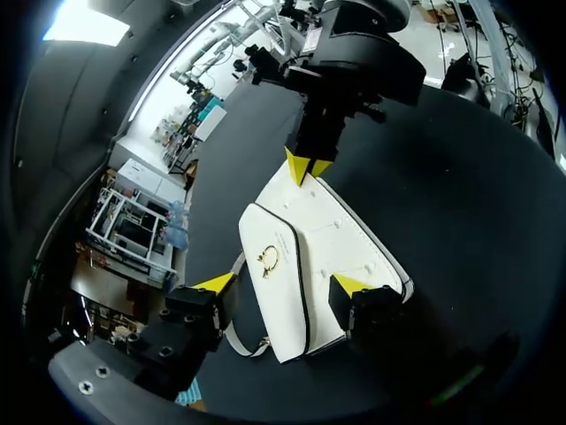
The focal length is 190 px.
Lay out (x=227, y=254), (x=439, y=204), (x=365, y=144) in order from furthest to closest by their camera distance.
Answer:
(x=227, y=254), (x=365, y=144), (x=439, y=204)

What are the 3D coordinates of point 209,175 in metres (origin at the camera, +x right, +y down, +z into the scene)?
(-0.303, -0.144, 0.721)

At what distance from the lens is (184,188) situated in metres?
4.982

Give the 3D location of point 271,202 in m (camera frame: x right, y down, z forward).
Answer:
(-0.013, -0.010, 0.228)

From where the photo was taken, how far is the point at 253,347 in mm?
211

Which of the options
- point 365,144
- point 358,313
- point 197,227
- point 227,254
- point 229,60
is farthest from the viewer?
point 229,60

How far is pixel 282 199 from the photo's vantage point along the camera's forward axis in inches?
8.46

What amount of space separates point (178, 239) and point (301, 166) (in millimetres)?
3350

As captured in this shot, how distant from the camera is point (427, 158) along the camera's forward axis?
0.524 feet

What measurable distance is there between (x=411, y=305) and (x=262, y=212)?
19.0cm

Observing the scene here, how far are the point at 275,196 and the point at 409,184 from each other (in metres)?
0.158

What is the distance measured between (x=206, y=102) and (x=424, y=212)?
17.206 feet

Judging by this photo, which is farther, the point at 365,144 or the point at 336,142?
the point at 365,144

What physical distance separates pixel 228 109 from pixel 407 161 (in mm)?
1521

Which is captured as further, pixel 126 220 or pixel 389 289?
pixel 126 220

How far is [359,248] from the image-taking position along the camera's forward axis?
0.406 feet

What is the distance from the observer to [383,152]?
0.208m

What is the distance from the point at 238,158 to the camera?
0.561 metres

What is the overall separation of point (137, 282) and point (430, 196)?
382.7 centimetres

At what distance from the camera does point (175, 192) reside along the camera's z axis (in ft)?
14.912

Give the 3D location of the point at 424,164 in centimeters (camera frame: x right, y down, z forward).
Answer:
(15.9, -5.2, 16.1)

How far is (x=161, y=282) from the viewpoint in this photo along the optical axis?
2.759 metres

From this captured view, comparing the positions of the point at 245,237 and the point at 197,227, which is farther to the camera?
the point at 197,227
